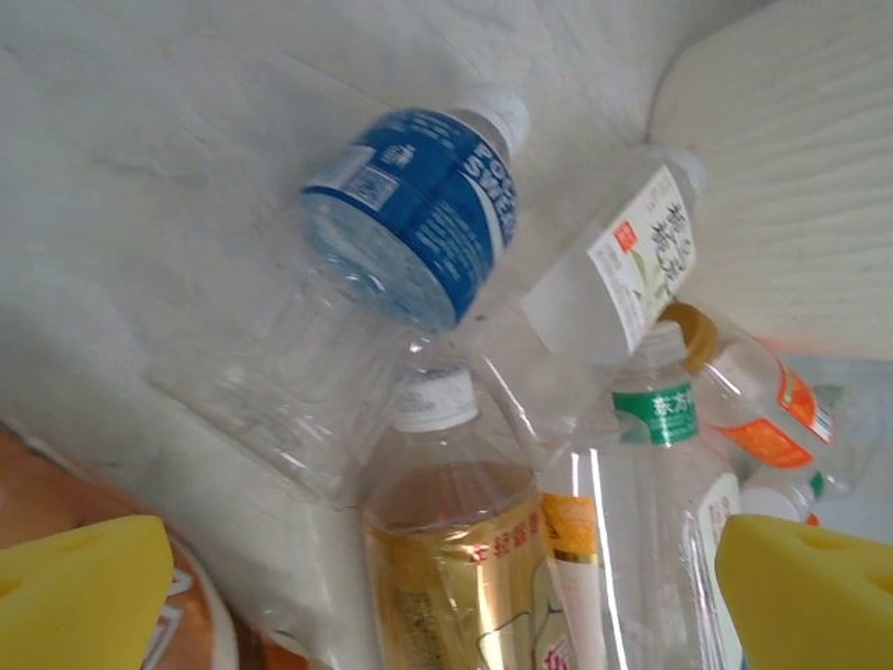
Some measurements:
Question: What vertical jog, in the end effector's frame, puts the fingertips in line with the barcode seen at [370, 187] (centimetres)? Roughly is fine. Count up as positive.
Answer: 4

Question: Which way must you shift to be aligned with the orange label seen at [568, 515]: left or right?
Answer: right

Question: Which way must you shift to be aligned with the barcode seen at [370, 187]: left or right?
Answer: left

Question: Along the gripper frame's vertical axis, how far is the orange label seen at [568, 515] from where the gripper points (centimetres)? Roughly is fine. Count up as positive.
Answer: -10

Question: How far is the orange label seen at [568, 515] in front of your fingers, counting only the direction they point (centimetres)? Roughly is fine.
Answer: 10

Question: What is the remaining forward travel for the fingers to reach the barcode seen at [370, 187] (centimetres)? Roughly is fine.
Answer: 9

